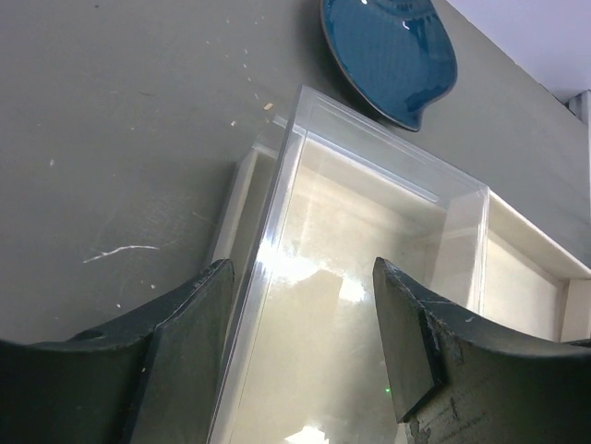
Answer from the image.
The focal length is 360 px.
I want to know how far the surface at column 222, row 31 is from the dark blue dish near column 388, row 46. Roughly 16.8 cm.
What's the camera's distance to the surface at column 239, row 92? The depth is 27.9 cm.
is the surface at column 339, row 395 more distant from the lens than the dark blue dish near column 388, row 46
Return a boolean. False
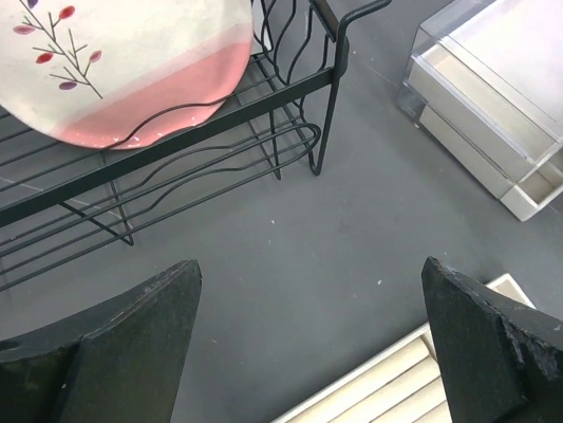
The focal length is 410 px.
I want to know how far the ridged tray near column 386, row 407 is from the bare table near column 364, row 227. Roughly 14.5 cm.
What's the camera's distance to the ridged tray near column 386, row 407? The depth is 29.5 cm.
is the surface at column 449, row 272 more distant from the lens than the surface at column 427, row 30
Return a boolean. False
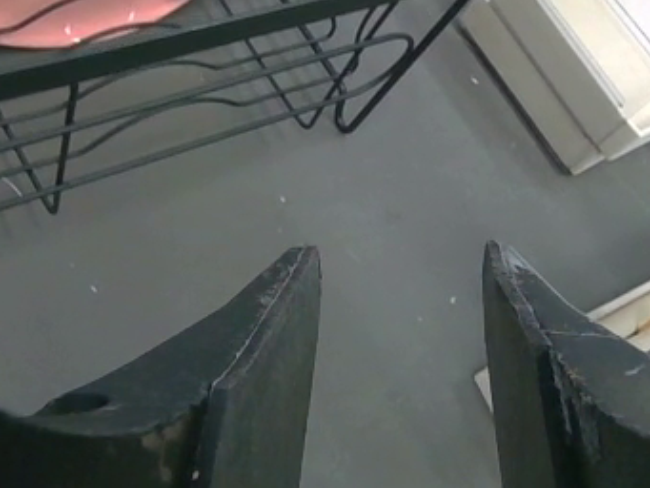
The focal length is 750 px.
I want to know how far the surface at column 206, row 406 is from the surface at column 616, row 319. Roughly 38.5 cm.
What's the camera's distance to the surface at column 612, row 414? The depth is 6.7 cm.
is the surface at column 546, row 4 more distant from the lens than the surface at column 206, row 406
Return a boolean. True
